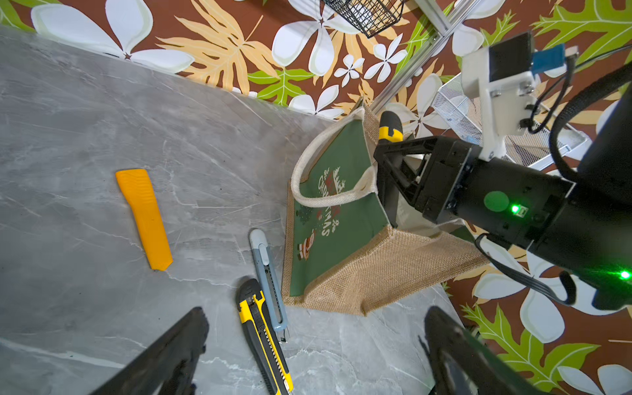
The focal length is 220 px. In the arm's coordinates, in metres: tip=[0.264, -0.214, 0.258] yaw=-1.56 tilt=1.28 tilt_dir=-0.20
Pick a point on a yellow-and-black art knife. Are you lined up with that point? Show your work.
Yellow-and-black art knife: pixel (389, 129)
Going straight down, the gripper lands at: (187, 376)
Error right in the image ≈ 0.096 m
Error up in the image ≈ 0.206 m
Image right, in the arm's axes = (cos(yaw), sin(yaw)) = (cos(-1.56), sin(-1.56)) = (0.011, -1.000)
Image up, in the arm's axes = (-sin(yaw), cos(yaw)) = (1.000, 0.011)
Move = error right * image right + error up * image up = 0.096 * (0.011, -1.000) + 0.206 * (1.000, 0.011) = (0.207, -0.094) m
New position = tip + move = (0.264, -0.214) + (0.207, -0.094) = (0.471, -0.308) m
Distance to move = sqrt(0.207^2 + (-0.094)^2) = 0.227 m
Lined up (within 0.02 m)? 0.227 >= 0.02, so no
